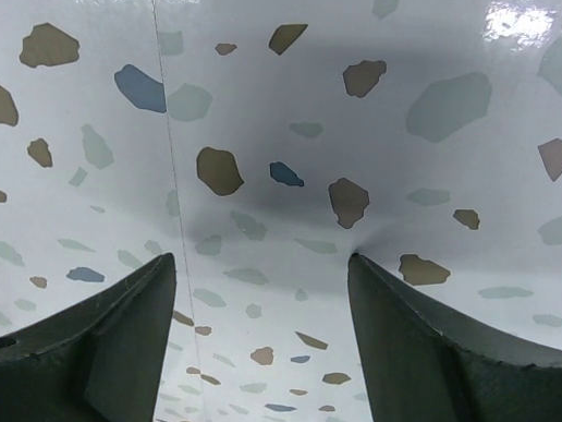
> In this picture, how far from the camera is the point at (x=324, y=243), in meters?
0.148 m.
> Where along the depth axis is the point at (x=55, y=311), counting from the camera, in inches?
8.6 in.
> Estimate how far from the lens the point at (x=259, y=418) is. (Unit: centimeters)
28.0 cm.
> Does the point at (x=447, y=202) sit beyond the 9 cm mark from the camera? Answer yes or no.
Yes.
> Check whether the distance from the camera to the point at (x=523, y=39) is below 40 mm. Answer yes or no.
No.
